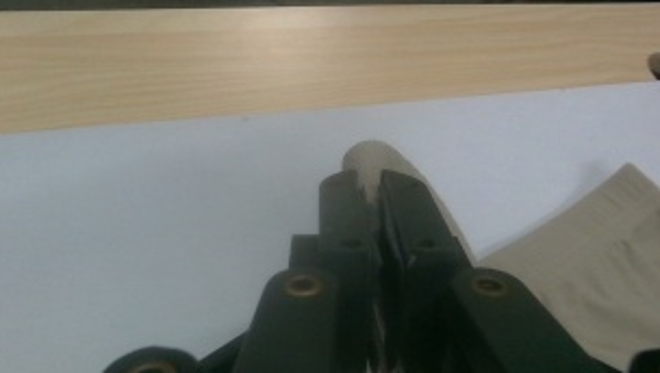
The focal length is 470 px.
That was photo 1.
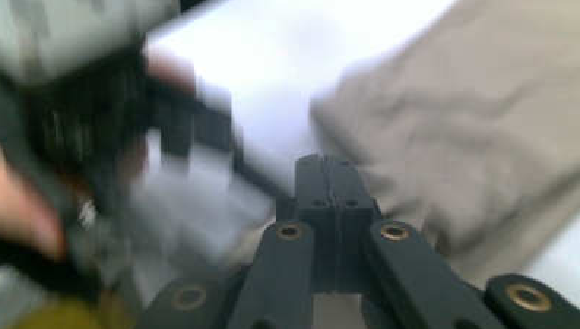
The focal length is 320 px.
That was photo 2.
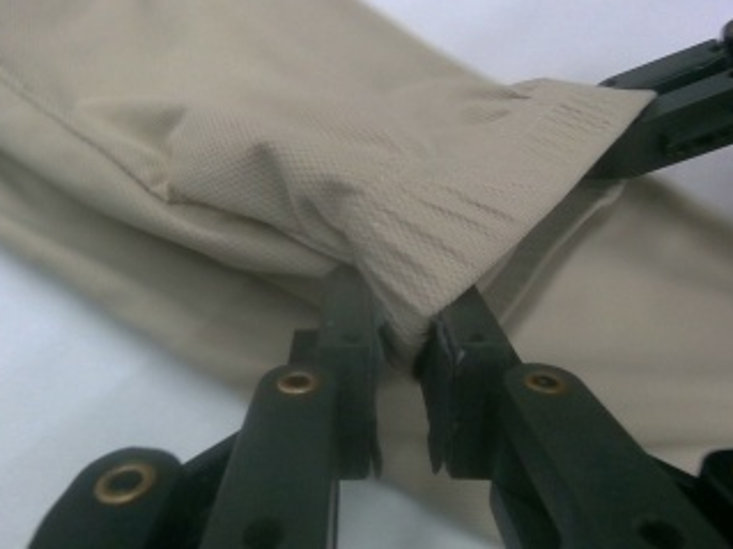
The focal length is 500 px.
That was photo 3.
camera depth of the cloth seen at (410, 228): 9 cm
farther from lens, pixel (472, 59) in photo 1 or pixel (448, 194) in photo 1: pixel (472, 59) in photo 1
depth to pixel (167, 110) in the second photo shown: 17 cm
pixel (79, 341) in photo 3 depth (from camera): 12 cm
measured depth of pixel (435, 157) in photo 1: 25 cm
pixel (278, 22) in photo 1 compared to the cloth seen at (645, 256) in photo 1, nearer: the cloth seen at (645, 256) in photo 1
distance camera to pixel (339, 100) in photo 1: 28 cm
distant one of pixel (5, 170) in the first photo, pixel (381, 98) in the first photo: pixel (381, 98) in the first photo
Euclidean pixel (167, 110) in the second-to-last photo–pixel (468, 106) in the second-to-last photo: 20 cm
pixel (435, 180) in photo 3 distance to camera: 10 cm
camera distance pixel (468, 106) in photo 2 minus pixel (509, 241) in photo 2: 6 cm
